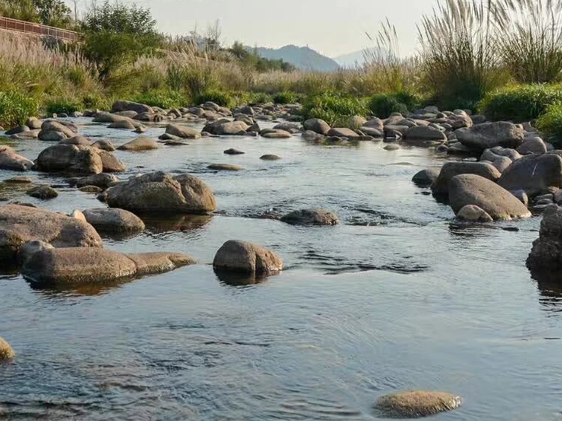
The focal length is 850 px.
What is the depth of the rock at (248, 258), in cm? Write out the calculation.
Edge pixels: (215, 253), (283, 266)
Actual span ≈ 37.3 cm
Apparent span = √((283 − 215)² + (266 − 253)²) = 69 px
Distance = focal length × actual span ÷ apparent span = 850 × 37.3 ÷ 69 = 459.5 cm
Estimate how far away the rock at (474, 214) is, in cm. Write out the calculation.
Edge pixels: (456, 217), (492, 217)
Actual span ≈ 26.7 cm
Apparent span = 492 − 456 = 36 px
Distance = focal length × actual span ÷ apparent span = 850 × 26.7 ÷ 36 = 630.4 cm
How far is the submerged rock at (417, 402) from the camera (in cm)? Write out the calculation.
Edge pixels: (372, 406), (461, 401)
Actual span ≈ 28.6 cm
Apparent span = √((461 − 372)² + (406 − 401)²) = 89 px
Distance = focal length × actual span ÷ apparent span = 850 × 28.6 ÷ 89 = 273.1 cm
